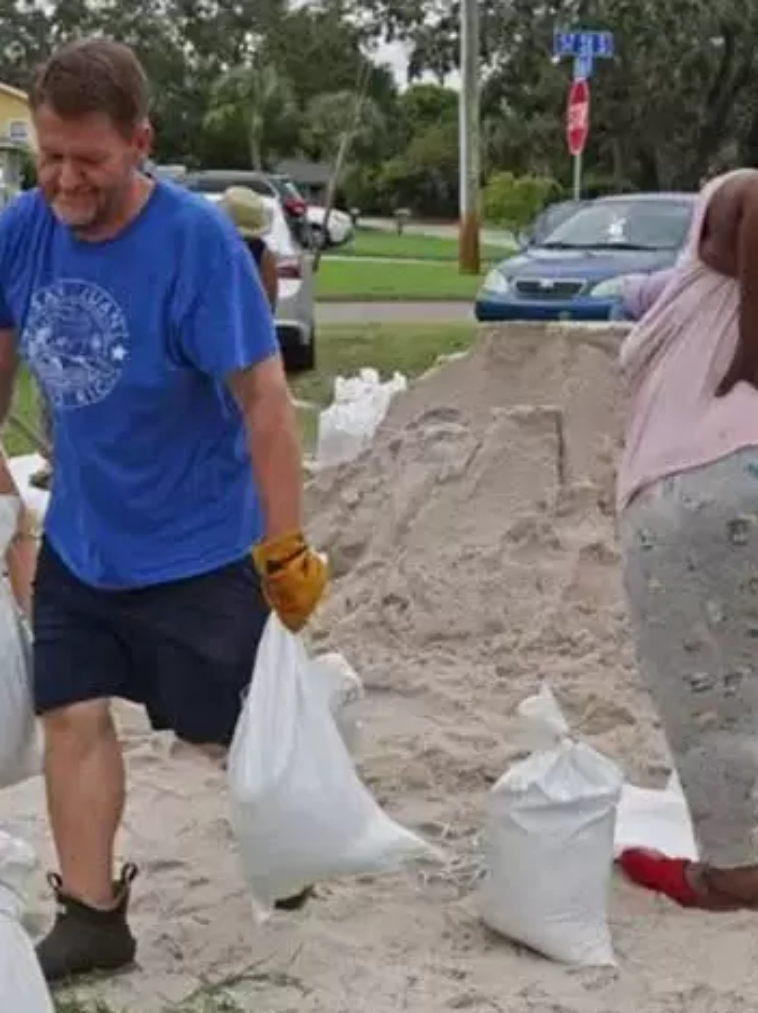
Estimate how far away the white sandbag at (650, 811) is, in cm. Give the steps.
Opposite edges: (671, 773), (671, 857)
Real span ~ 18.6 cm
Apparent span = 857 - 773 = 84 px
Focal length ~ 2110 px
Distance from the camera = focal length * real span / apparent span = 2110 * 18.6 / 84 = 467.2 cm
